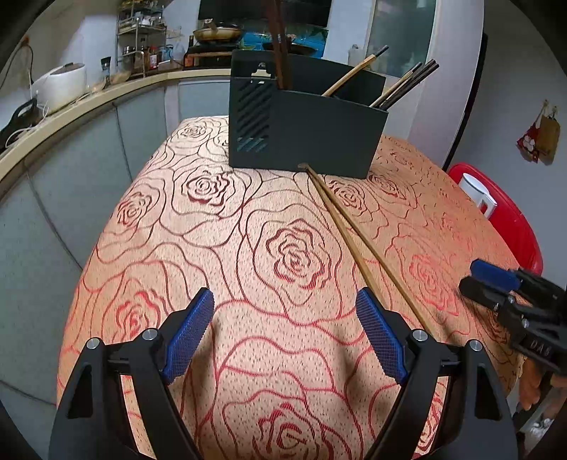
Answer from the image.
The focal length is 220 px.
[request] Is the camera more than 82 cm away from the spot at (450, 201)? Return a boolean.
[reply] false
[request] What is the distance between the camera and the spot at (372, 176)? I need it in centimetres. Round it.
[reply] 33
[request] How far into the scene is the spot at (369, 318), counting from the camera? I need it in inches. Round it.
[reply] 4
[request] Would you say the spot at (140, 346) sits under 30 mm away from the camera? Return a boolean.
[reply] false
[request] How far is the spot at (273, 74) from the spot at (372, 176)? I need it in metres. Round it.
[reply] 0.22
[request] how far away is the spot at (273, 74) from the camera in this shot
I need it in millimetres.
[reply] 205
